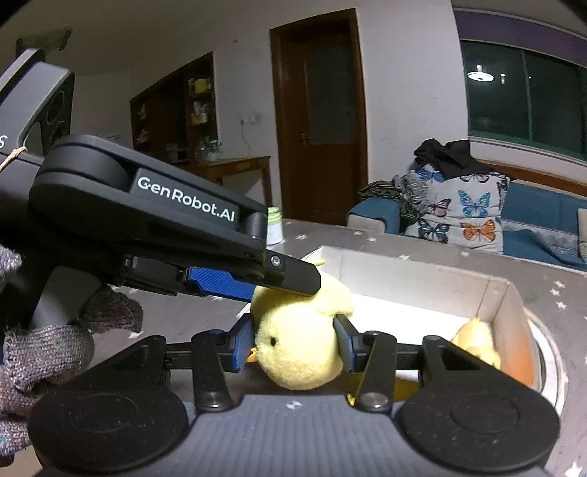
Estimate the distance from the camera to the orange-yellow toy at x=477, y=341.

Close to 19 cm.

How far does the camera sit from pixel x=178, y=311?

Its depth is about 38 cm.

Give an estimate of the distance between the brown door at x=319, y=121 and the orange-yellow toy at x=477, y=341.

I get 246 cm.

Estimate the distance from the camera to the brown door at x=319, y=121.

228 cm.

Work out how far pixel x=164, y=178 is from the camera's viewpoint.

Around 7 cm.

